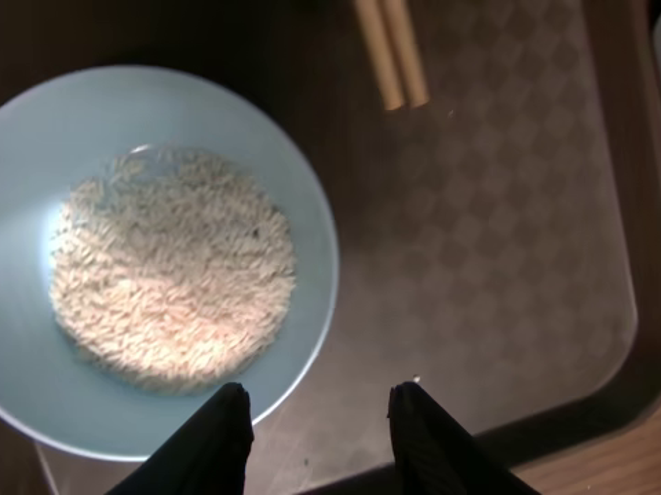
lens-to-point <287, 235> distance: 172 mm
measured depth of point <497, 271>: 199 mm
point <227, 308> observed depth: 164 mm
